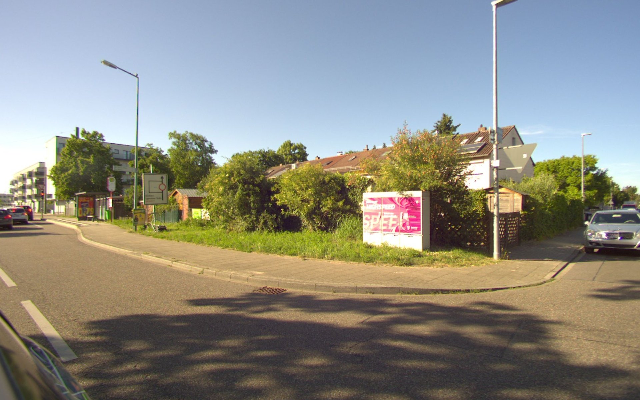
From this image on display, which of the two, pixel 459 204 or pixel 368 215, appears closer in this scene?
pixel 459 204

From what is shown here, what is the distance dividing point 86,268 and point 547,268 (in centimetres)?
1125

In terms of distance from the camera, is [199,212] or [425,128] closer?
[425,128]

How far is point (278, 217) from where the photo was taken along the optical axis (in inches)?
576

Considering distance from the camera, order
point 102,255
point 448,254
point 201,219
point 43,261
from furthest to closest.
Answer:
point 201,219 → point 102,255 → point 43,261 → point 448,254

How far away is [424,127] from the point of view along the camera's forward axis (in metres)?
10.3

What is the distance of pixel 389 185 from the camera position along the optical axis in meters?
10.8

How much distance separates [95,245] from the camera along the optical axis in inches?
524

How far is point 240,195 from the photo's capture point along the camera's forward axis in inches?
578

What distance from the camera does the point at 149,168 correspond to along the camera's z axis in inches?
1940

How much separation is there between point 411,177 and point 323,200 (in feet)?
15.3

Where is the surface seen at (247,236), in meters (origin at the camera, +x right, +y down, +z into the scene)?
(-2.41, 1.32, 11.92)

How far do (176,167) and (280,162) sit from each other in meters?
19.5

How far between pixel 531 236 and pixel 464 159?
16.8ft

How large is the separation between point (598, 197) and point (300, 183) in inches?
1874

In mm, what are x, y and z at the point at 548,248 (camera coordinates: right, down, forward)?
(8090, 1678, 11508)

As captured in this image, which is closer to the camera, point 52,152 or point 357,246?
point 357,246

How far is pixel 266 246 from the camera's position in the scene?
1017 cm

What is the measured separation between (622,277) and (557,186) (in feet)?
30.7

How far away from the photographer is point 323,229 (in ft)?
45.0

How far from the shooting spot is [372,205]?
10.3 meters

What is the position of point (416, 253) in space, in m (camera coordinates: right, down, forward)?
(2.66, 1.40, 8.71)

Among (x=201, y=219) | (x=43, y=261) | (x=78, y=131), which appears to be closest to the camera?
(x=43, y=261)
